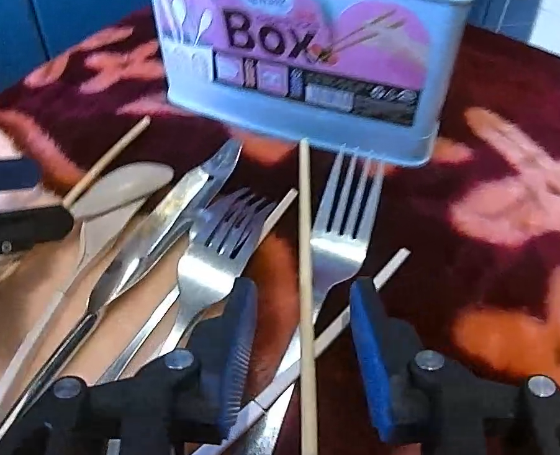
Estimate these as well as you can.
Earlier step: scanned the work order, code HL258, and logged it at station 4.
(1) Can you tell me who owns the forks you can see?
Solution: I can't tell who owns them.
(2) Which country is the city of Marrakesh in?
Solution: Marrakesh is in Morocco.
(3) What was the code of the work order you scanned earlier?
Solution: The code was HL258.
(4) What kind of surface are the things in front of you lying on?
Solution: They're lying on a dark red cloth with a lighter orange and pink pattern.
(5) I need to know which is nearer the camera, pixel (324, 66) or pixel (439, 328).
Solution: pixel (439, 328)
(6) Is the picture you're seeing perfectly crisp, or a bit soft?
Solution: It's a bit soft, with fine details such as the small print looking blurred.
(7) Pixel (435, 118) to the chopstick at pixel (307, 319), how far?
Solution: 13.0 cm
